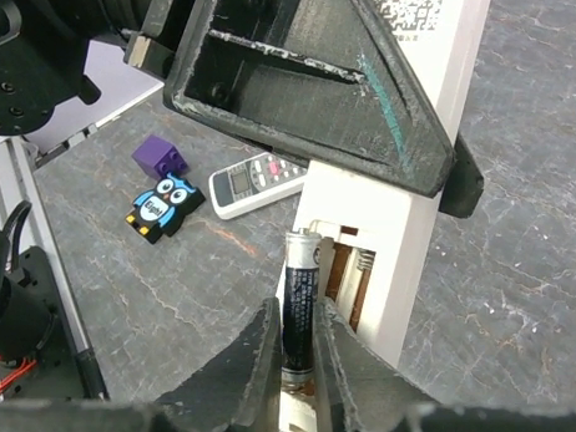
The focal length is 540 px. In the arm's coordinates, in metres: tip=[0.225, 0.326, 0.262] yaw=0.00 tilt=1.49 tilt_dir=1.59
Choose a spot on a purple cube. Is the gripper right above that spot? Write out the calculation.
Purple cube: at (156, 154)
Spot straight below the gripper: (297, 307)
Error right in the picture ≈ -0.210 m
Error up in the picture ≈ 0.310 m
Picture right, in the arm's axes = (cos(yaw), sin(yaw)) = (cos(0.00), sin(0.00)) = (1.000, 0.000)
Picture up, in the arm's axes = (-sin(yaw), cos(yaw)) = (0.000, 1.000)
Move = error right × picture right + error up × picture up = -0.210 × (1.000, 0.000) + 0.310 × (0.000, 1.000) = (-0.210, 0.310) m
Goal = tip + move = (0.225, 0.326) + (-0.210, 0.310) = (0.015, 0.636) m
Length of the move = √((-0.210)² + 0.310²) = 0.374 m
Lined up (within 0.02 m)? 0.374 ≥ 0.02, so no
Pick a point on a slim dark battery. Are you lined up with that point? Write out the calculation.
Slim dark battery: at (303, 242)
Spot straight below the gripper: (297, 307)
Error right in the picture ≈ 0.006 m
Error up in the picture ≈ 0.008 m
Picture right, in the arm's axes = (cos(yaw), sin(yaw)) = (cos(0.00), sin(0.00)) = (1.000, 0.000)
Picture up, in the arm's axes = (-sin(yaw), cos(yaw)) = (0.000, 1.000)
Move = error right × picture right + error up × picture up = 0.006 × (1.000, 0.000) + 0.008 × (0.000, 1.000) = (0.006, 0.008) m
Goal = tip + move = (0.225, 0.326) + (0.006, 0.008) = (0.231, 0.334) m
Length of the move = √(0.006² + 0.008²) = 0.010 m
Lined up (within 0.02 m)? 0.010 < 0.02, so yes
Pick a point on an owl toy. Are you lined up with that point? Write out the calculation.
Owl toy: at (167, 202)
Spot straight below the gripper: (297, 307)
Error right in the picture ≈ -0.196 m
Error up in the picture ≈ 0.257 m
Picture right, in the arm's axes = (cos(yaw), sin(yaw)) = (cos(0.00), sin(0.00)) = (1.000, 0.000)
Picture up, in the arm's axes = (-sin(yaw), cos(yaw)) = (0.000, 1.000)
Move = error right × picture right + error up × picture up = -0.196 × (1.000, 0.000) + 0.257 × (0.000, 1.000) = (-0.196, 0.257) m
Goal = tip + move = (0.225, 0.326) + (-0.196, 0.257) = (0.029, 0.583) m
Length of the move = √((-0.196)² + 0.257²) = 0.323 m
Lined up (within 0.02 m)? 0.323 ≥ 0.02, so no
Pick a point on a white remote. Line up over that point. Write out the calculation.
White remote: at (263, 179)
Spot straight below the gripper: (297, 307)
Error right in the picture ≈ -0.099 m
Error up in the picture ≈ 0.263 m
Picture right, in the arm's axes = (cos(yaw), sin(yaw)) = (cos(0.00), sin(0.00)) = (1.000, 0.000)
Picture up, in the arm's axes = (-sin(yaw), cos(yaw)) = (0.000, 1.000)
Move = error right × picture right + error up × picture up = -0.099 × (1.000, 0.000) + 0.263 × (0.000, 1.000) = (-0.099, 0.263) m
Goal = tip + move = (0.225, 0.326) + (-0.099, 0.263) = (0.126, 0.589) m
Length of the move = √((-0.099)² + 0.263²) = 0.281 m
Already lined up (within 0.02 m)? 0.281 ≥ 0.02, so no
